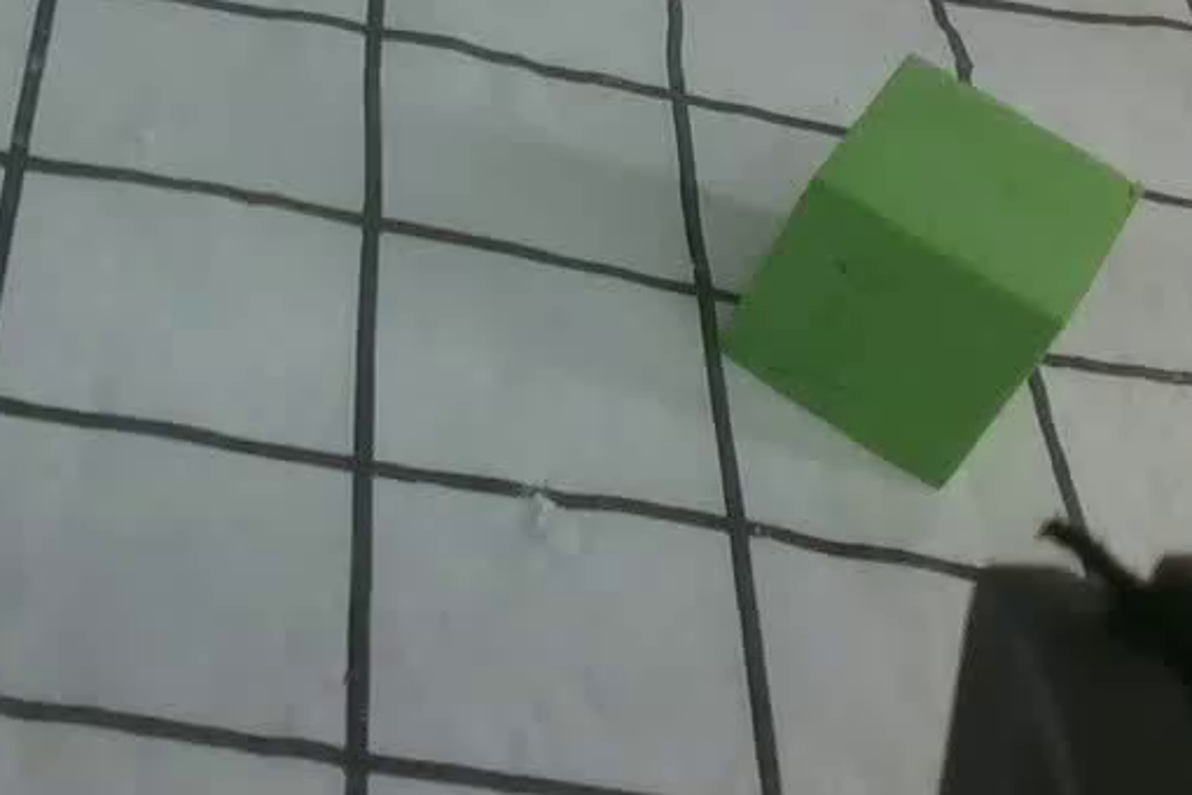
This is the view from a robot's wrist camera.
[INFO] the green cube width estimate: 0.035m.
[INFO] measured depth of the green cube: 0.263m.
